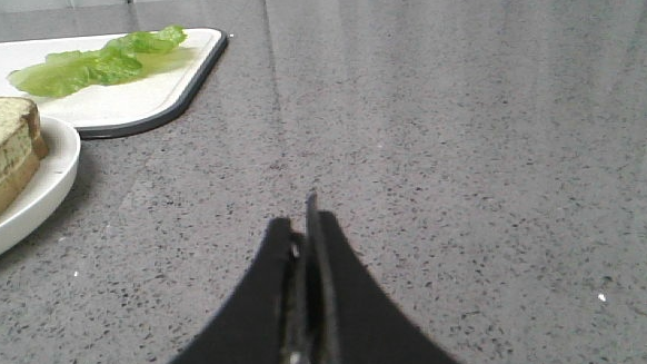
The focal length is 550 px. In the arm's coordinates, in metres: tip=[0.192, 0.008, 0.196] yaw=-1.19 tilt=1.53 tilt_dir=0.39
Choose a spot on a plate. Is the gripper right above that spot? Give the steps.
Plate: pixel (41, 197)
Spot straight below the gripper: below the picture
Gap right in the picture ≈ -0.144 m
Gap up in the picture ≈ 0.147 m
Picture right, in the arm's axes = (cos(yaw), sin(yaw)) = (cos(-1.19), sin(-1.19)) = (0.372, -0.928)
Picture up, in the arm's axes = (-sin(yaw), cos(yaw)) = (0.928, 0.372)
Move = gap right × picture right + gap up × picture up = -0.144 × (0.372, -0.928) + 0.147 × (0.928, 0.372) = (0.083, 0.188) m
Goal = tip + move = (0.192, 0.008) + (0.083, 0.188) = (0.275, 0.196) m
Distance to move = √(0.083² + 0.188²) = 0.206 m
Lined up (within 0.02 m)? 0.206 ≥ 0.02, so no
